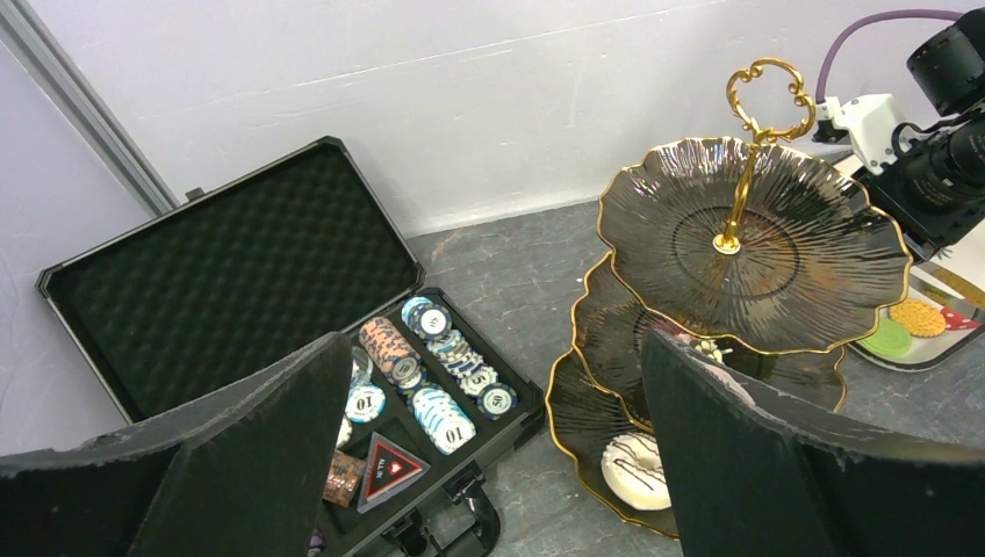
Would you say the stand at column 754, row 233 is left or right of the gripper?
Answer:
right
